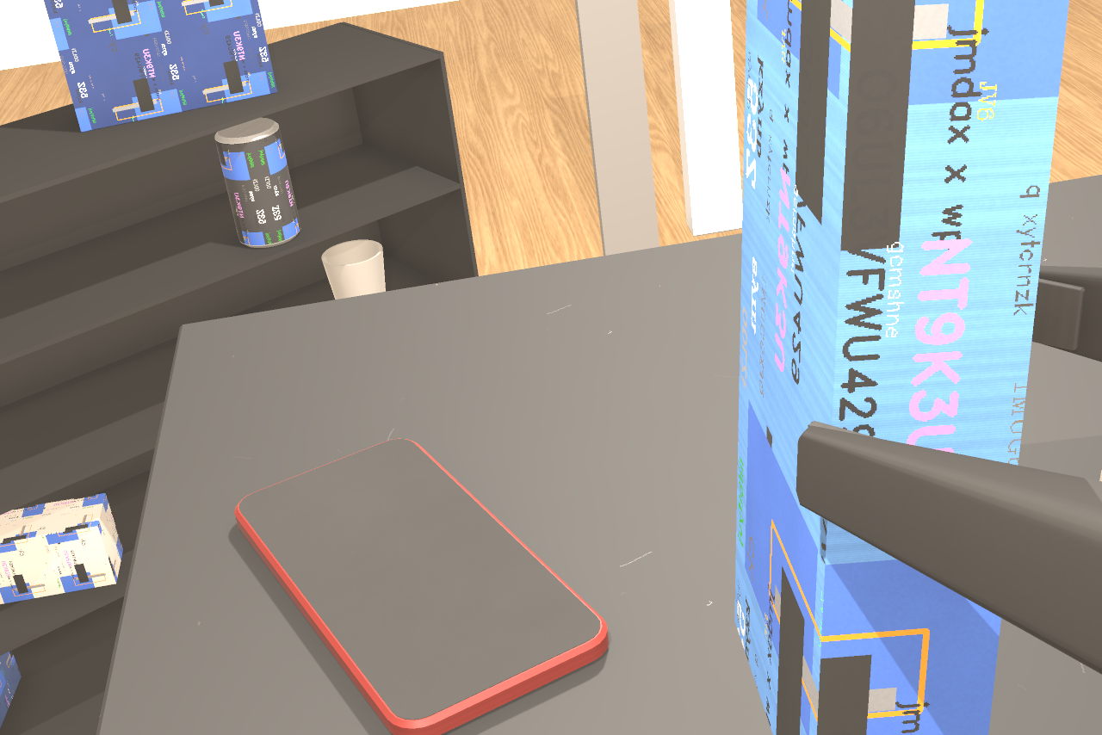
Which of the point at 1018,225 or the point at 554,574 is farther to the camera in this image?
the point at 554,574

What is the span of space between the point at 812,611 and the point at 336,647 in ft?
0.721

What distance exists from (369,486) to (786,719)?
10.14 inches

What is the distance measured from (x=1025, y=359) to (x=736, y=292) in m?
0.410

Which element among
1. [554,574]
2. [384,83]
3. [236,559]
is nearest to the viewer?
[554,574]

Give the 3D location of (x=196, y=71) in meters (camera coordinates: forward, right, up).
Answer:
(1.490, -0.355, 0.297)

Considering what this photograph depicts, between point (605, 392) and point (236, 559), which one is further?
point (605, 392)

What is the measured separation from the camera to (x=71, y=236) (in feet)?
5.314

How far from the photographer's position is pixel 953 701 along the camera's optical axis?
11.51 inches

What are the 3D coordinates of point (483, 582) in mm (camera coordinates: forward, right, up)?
(489, -22, -71)

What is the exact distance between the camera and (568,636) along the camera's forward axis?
0.460m

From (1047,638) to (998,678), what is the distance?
0.694 feet

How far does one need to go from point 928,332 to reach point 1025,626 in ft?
0.174

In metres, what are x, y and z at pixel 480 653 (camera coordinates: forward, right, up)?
(0.457, -0.022, -0.088)

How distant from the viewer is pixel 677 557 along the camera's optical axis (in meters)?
0.502

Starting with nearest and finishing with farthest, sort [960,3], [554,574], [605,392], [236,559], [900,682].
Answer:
1. [960,3]
2. [900,682]
3. [554,574]
4. [236,559]
5. [605,392]

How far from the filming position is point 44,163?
141.5 centimetres

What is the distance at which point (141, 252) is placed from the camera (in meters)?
1.583

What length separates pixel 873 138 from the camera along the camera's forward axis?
0.796 ft

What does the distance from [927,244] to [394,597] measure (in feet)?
0.918

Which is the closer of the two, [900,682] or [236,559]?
[900,682]

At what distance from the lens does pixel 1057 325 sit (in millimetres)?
322

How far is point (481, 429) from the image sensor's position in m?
0.592
